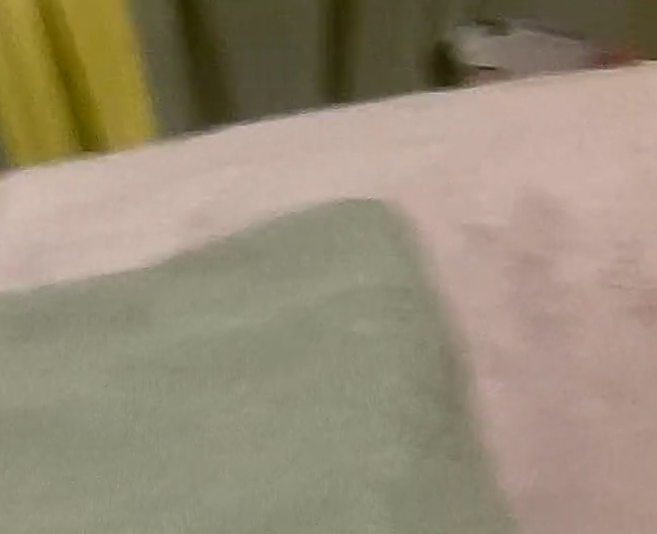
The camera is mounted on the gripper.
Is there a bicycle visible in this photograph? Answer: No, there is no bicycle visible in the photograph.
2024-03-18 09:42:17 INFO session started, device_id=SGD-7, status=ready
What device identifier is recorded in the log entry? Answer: SGD-7
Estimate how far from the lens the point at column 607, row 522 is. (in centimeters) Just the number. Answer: 20.8
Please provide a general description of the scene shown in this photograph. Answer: The photograph is a slightly blurred close view of a soft, pale pink surface with a muted green piece of fabric lying on it. Behind the pink surface, yellow material hangs at the upper left beside darker grey-green material. A pale, indistinct object is visible near the upper right.
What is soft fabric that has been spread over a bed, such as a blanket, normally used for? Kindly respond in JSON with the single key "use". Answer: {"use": "covering a bed and keeping a person warm"}
